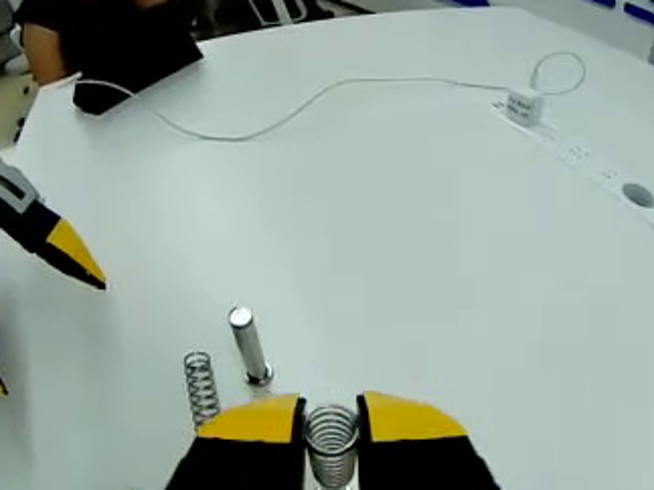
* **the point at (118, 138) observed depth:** 17.5 inches
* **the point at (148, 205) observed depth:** 13.8 inches
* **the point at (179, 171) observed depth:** 15.3 inches
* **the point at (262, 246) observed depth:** 12.3 inches
